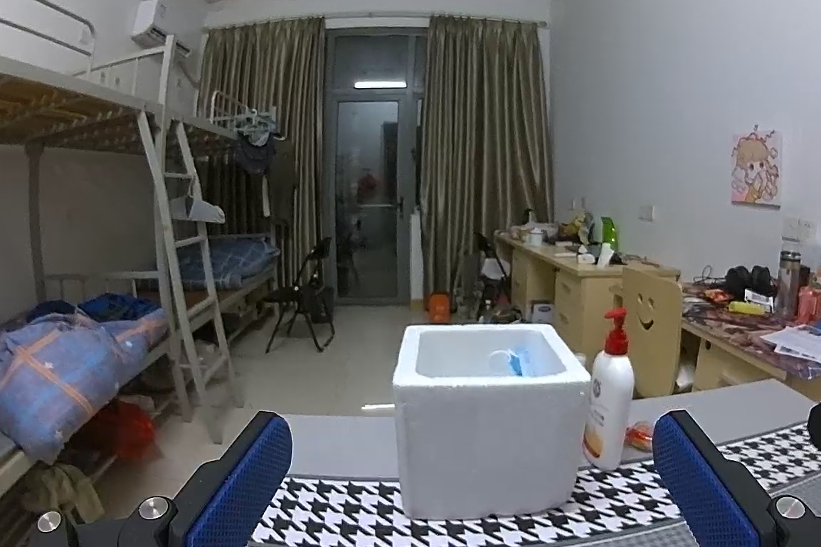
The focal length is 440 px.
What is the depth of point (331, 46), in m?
3.526
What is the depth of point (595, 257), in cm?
222.0
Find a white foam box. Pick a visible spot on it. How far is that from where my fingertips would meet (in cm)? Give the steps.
Where the fingertips would meet: at (469, 400), depth ≈ 13.1 cm
White foam box: at (489, 441), depth ≈ 38.2 cm
Forward = object depth - fingertip depth = 38.2 - 13.1 = 25.1 cm
Right of the fingertips ≈ 1.7 cm
Down from the fingertips ≈ 10.6 cm
Straight-line distance = sqrt(forward^2 + right^2 + down^2) = sqrt(25.1^2 + 1.7^2 + 10.6^2) = 27.3 cm
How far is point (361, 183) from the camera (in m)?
3.899
